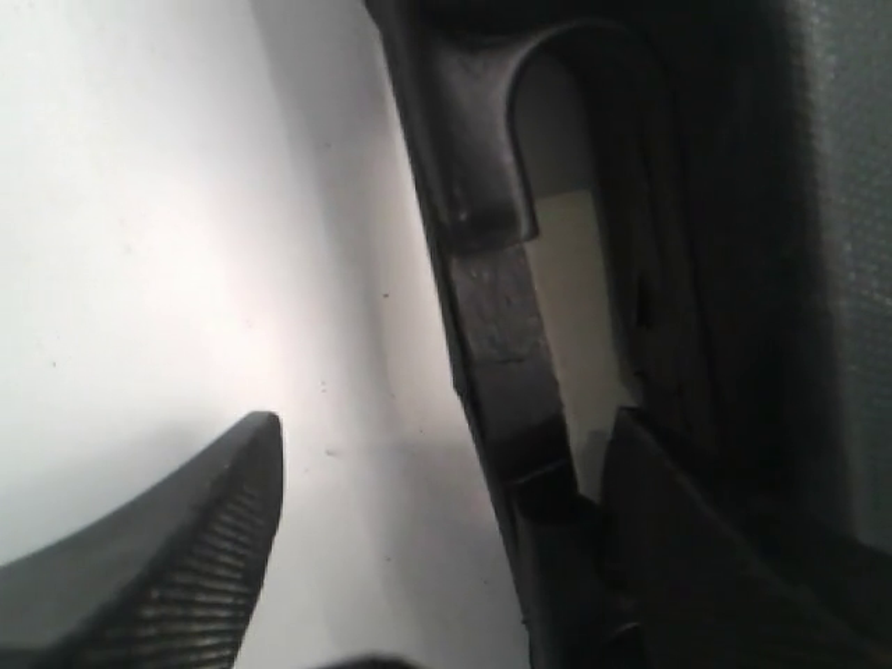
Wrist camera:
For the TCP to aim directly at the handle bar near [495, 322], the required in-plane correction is 1 cm right and 3 cm up.
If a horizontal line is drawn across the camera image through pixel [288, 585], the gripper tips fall above it.
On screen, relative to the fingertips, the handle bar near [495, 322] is higher.
